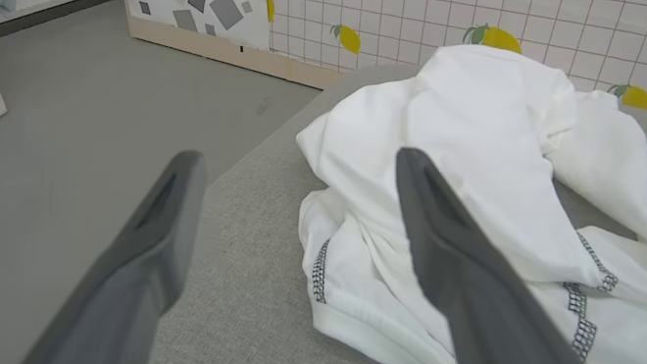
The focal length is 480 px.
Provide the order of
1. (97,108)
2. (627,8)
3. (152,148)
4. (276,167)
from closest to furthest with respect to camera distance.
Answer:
(276,167)
(627,8)
(152,148)
(97,108)

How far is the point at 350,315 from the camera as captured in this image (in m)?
0.261

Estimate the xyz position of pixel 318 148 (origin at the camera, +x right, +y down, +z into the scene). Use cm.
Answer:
(-0.5, -2.4, 33.8)

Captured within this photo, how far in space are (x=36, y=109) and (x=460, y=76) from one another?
123.1 centimetres

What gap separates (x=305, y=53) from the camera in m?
1.254

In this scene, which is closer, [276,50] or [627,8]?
[627,8]

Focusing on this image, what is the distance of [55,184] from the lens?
0.989m

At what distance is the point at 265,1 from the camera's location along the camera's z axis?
48.00 inches

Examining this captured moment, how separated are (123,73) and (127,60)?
3.45 inches

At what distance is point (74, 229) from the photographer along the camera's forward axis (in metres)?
0.897

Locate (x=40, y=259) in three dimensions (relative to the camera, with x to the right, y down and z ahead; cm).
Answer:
(-50.5, 13.9, 83.8)

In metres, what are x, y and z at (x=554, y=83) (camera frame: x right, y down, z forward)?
(0.184, -0.080, 0.399)

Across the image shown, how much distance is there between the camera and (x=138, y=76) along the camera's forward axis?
54.25 inches

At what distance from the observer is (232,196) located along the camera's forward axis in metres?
0.370

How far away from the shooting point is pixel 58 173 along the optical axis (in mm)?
1020

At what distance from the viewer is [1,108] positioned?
1.173 meters

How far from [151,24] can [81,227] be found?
0.814 m

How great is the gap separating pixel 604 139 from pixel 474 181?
12.5cm

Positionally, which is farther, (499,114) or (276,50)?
(276,50)

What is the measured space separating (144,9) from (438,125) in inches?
54.43

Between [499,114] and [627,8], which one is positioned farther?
[627,8]

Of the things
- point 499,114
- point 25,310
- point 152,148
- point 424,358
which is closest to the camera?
point 424,358

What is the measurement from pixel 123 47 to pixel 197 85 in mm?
415
